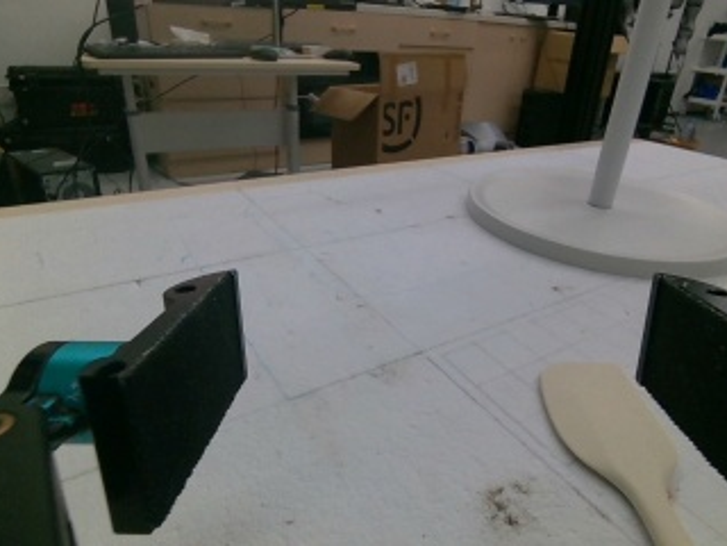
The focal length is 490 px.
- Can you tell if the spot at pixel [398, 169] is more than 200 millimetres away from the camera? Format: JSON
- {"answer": true}
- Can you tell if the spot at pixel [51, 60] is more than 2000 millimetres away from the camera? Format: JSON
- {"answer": true}
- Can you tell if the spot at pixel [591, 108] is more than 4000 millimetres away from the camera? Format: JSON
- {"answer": false}
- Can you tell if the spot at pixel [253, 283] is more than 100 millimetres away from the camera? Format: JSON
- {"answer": true}
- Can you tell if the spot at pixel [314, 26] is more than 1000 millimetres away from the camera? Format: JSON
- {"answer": true}
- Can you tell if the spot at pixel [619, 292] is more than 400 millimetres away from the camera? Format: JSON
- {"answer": false}
